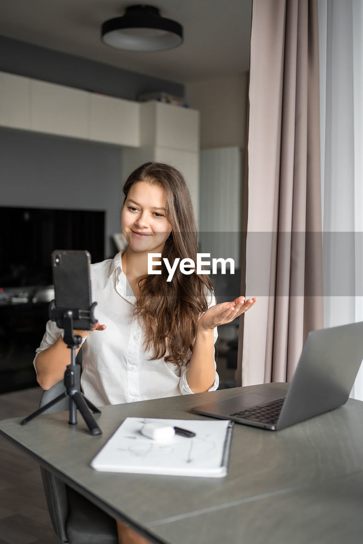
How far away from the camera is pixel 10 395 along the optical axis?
4.02m

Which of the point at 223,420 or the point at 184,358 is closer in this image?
the point at 223,420

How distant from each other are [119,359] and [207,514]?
0.82m

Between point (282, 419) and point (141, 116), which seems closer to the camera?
point (282, 419)

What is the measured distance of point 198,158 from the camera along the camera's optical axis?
5557 mm

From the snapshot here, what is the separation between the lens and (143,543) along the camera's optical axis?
1.14m

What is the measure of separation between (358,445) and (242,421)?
22cm

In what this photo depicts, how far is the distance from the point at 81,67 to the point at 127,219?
3896mm

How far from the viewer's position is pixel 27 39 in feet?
14.8

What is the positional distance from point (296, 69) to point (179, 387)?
1.09 meters

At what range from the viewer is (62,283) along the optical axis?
3.47 ft

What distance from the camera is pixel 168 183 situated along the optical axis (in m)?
1.57

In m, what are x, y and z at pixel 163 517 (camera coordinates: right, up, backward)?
(-0.02, -0.30, -0.70)

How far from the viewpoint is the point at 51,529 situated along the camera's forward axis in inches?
83.2

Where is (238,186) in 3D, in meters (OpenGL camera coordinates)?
(0.56, 0.85, -5.57)

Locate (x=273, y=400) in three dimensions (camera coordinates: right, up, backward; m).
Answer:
(0.21, -0.29, -1.26)

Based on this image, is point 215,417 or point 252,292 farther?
point 252,292

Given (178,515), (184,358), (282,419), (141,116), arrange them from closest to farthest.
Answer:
(178,515), (282,419), (184,358), (141,116)

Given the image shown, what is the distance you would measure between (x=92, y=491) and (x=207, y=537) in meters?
0.19

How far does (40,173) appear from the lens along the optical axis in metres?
4.75

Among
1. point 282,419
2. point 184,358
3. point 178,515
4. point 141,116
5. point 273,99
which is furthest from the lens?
point 141,116

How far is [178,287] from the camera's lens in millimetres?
1612

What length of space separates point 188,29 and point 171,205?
3139mm
